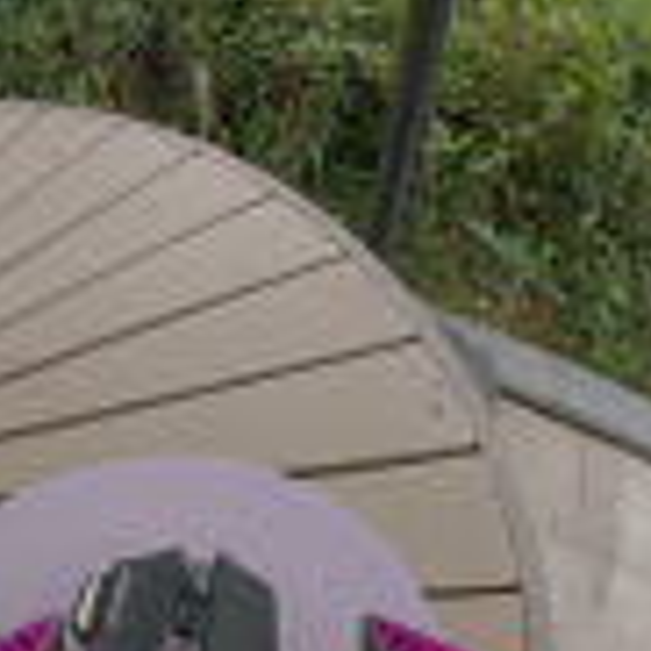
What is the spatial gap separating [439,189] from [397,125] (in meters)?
0.709

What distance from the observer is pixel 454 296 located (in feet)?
5.221

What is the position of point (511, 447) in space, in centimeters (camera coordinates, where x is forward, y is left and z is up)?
(137.1, -43.2, -26.4)

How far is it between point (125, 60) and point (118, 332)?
156.4 cm

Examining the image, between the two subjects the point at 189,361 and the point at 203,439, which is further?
the point at 189,361

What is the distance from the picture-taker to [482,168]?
56.41 inches

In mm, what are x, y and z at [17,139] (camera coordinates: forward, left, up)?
(427, 229, 150)

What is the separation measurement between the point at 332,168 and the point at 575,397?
830 mm

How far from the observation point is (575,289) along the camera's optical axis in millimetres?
1544

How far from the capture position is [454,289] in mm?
1587

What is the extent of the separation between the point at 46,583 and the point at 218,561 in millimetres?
72

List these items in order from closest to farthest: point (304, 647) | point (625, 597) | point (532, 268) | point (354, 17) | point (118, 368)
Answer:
point (304, 647), point (118, 368), point (625, 597), point (354, 17), point (532, 268)

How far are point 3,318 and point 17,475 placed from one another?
0.327 feet

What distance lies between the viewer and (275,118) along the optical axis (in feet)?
4.985

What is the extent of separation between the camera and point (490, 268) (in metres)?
1.540

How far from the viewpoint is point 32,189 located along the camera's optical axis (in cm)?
38.3

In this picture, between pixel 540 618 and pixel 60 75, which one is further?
pixel 60 75

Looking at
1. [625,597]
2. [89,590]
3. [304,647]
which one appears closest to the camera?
[89,590]

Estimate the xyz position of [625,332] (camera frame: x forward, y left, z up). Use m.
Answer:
(1.583, -0.834, 0.001)

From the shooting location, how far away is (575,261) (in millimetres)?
1521

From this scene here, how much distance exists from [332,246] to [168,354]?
0.136 metres

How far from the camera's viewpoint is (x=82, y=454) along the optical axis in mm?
255
